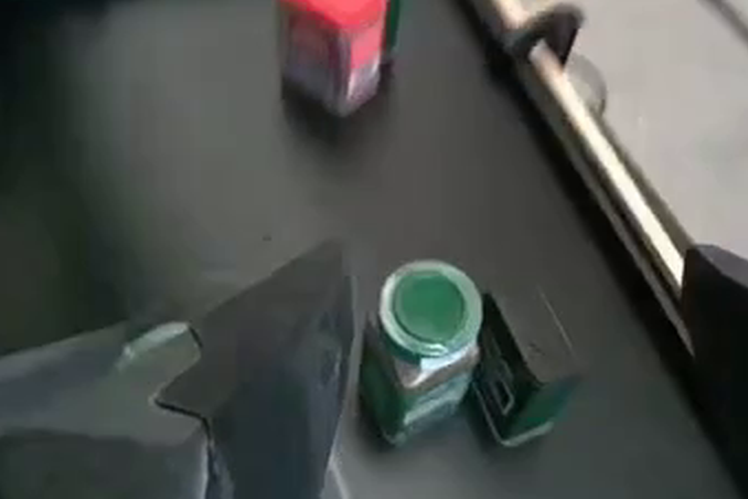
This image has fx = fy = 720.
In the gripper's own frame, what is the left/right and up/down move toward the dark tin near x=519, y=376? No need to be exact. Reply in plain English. The alignment correction needed for the dark tin near x=519, y=376 in the gripper's frame is 0.02 m right and 0.17 m down.
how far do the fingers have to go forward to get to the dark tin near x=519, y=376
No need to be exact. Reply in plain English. In the gripper's forward direction, the gap from the tips to the dark tin near x=519, y=376 measures 0.19 m.
